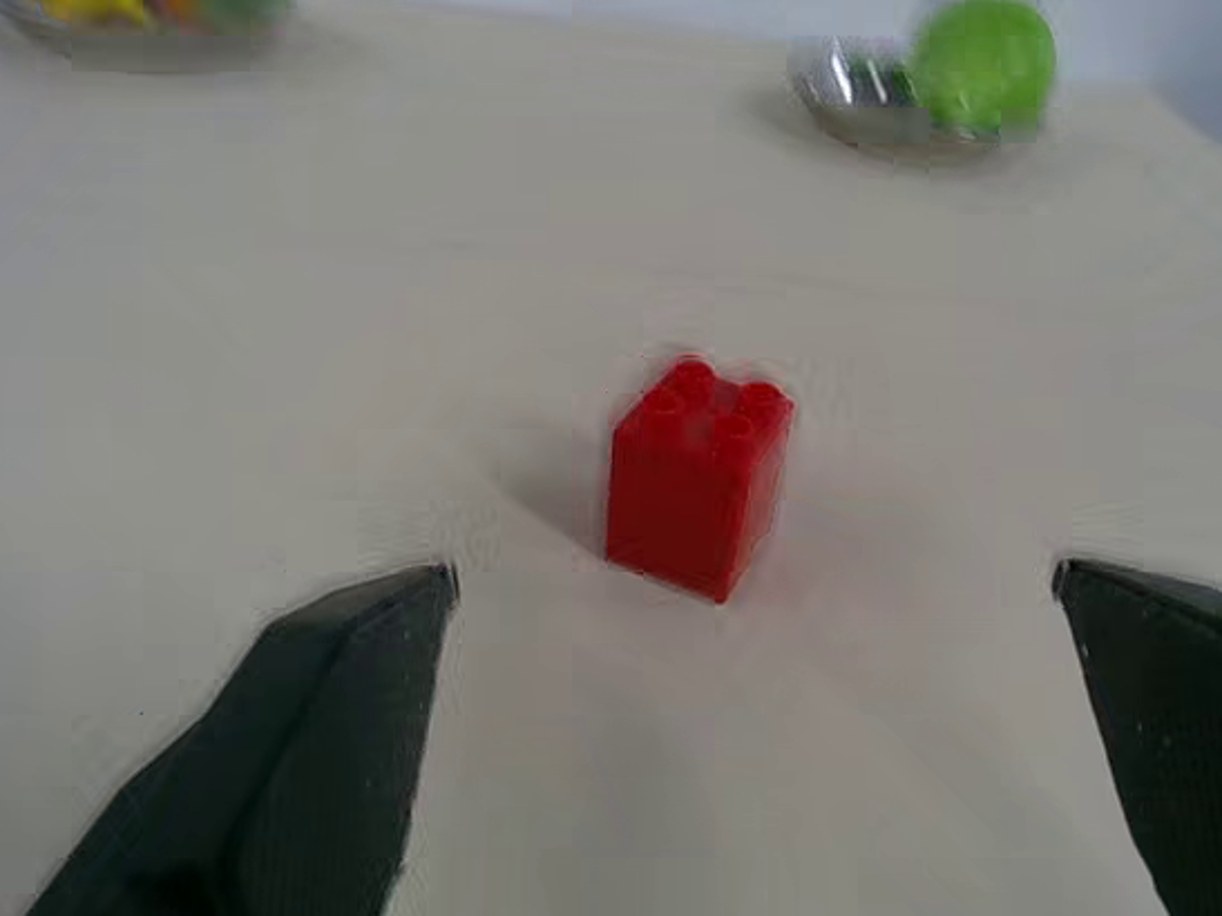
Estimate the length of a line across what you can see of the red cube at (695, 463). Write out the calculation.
True span ≈ 4.8 cm
Endpoints: (654, 578), (727, 379)
Span in pixels = sqrt((727 - 654)^2 + (578 - 379)^2) = 212 px
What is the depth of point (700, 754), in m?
0.168
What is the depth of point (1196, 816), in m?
0.075
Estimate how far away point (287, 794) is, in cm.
6.2
